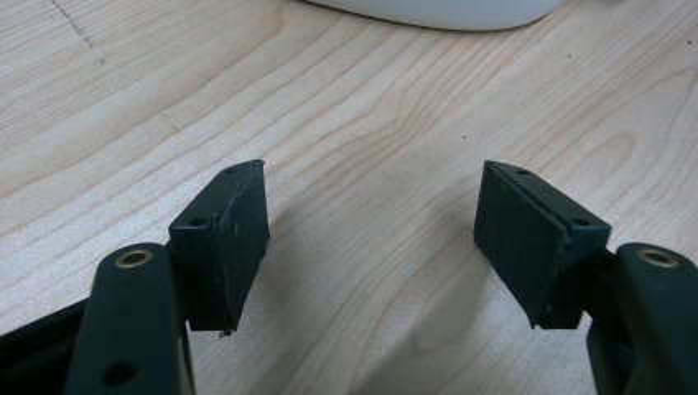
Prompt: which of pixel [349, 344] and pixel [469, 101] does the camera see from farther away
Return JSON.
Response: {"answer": "pixel [469, 101]"}

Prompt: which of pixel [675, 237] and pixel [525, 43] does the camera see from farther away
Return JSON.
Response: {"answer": "pixel [525, 43]"}

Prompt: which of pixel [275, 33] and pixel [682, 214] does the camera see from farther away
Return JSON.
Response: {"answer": "pixel [275, 33]"}

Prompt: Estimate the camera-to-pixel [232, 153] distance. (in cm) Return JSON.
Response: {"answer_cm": 11.7}

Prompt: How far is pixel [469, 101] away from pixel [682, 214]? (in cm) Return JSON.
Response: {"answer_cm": 7.4}

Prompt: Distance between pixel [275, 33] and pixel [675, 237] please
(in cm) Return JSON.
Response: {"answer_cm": 15.2}

